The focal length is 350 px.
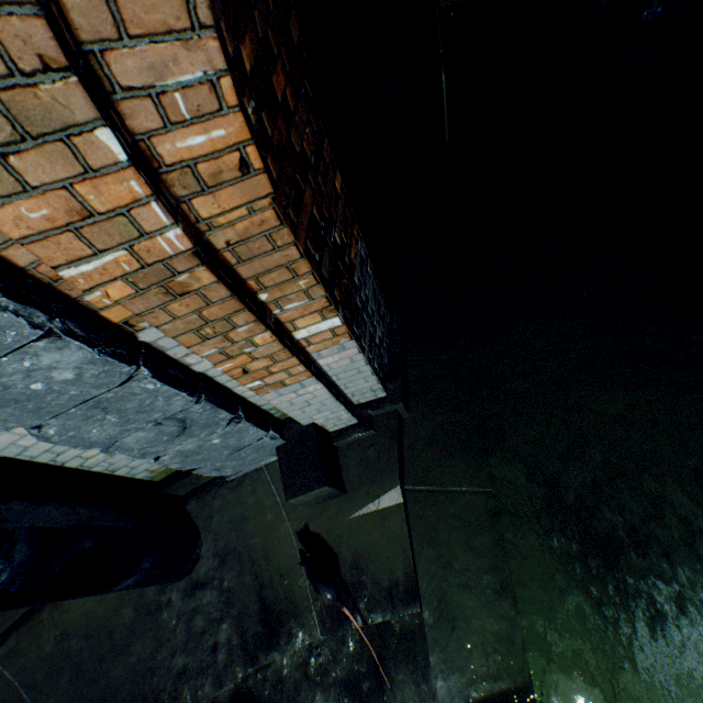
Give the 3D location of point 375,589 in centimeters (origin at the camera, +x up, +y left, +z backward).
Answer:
(-177, -18, -262)

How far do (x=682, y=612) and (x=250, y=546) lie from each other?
3.10m

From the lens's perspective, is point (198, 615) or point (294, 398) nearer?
point (294, 398)

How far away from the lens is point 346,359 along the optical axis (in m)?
2.33

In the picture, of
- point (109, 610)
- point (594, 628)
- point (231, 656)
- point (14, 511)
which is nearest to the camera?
point (14, 511)

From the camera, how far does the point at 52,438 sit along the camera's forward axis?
169 centimetres

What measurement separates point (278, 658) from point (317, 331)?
2.61 meters

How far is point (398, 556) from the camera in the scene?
267 cm

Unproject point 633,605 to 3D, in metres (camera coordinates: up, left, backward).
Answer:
(-1.75, -1.94, -2.43)

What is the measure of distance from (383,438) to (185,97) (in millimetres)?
2537

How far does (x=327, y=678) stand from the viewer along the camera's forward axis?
256 centimetres

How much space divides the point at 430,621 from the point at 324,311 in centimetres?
239

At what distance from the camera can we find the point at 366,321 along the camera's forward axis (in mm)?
2490

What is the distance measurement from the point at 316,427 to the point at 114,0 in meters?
2.40

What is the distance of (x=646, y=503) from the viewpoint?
2646mm

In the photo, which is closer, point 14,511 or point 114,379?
point 114,379

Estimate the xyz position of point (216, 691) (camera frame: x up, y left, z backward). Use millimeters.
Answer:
(-2550, 1009, -2637)

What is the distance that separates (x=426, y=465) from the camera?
305 centimetres

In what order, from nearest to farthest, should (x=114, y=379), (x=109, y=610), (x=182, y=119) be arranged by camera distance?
(x=182, y=119)
(x=114, y=379)
(x=109, y=610)

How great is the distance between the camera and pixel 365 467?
286 cm

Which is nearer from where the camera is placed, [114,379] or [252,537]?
[114,379]

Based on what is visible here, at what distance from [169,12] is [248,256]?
0.75 m

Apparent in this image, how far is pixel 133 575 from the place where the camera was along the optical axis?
2410mm
